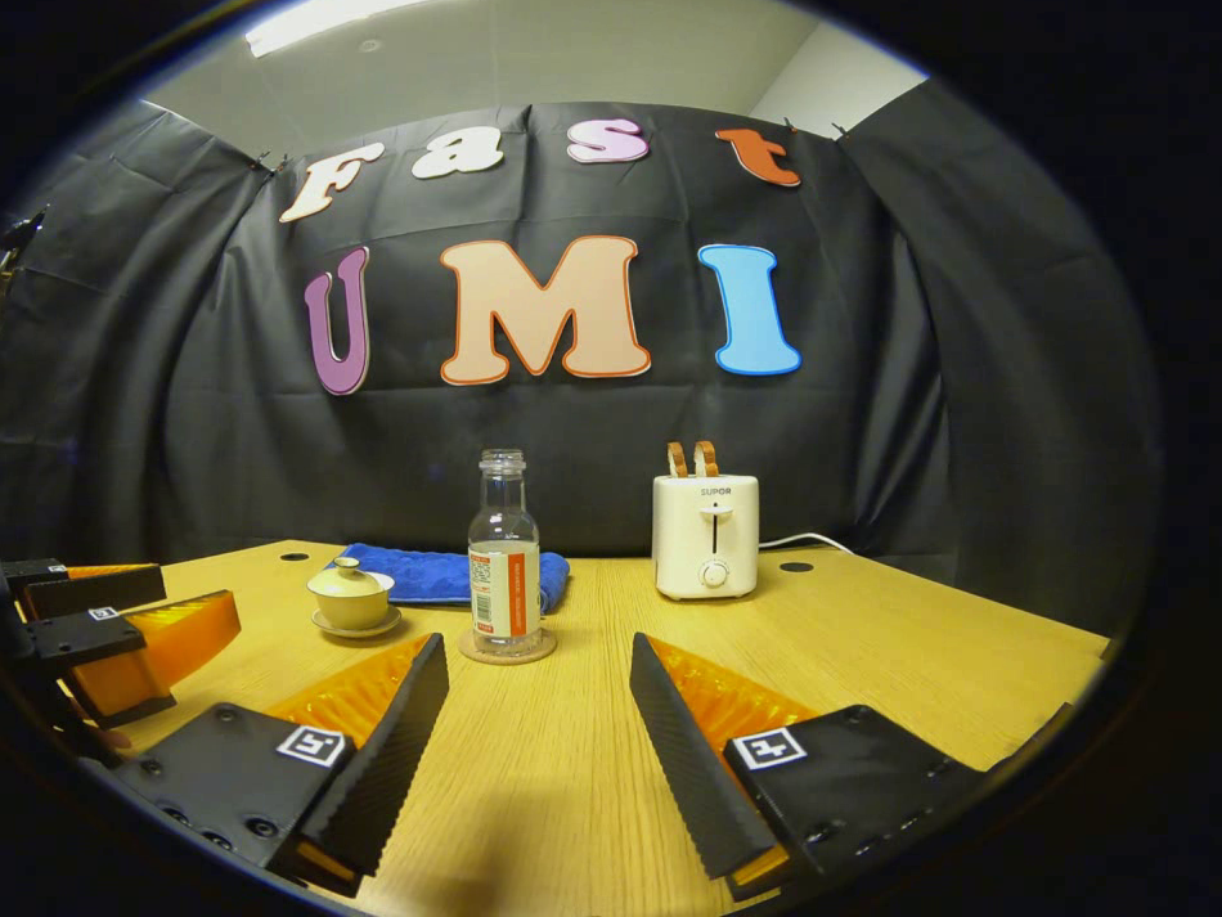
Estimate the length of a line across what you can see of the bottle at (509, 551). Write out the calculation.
Real size: about 5.6 cm
Edges: (468, 553), (538, 551)
Size in the image = sqrt((538 - 468)^2 + (553 - 551)^2) = 70 px
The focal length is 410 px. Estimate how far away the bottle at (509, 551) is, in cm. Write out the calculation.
Depth = focal length * real size / size in the image = 410 * 5.6 / 70 = 32.8 cm
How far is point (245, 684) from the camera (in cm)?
20.4
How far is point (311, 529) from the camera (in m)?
0.74
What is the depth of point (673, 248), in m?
0.62
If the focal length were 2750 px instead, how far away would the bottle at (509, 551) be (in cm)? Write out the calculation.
Depth = focal length * real size / size in the image = 2750 * 5.6 / 70 = 220.0 cm
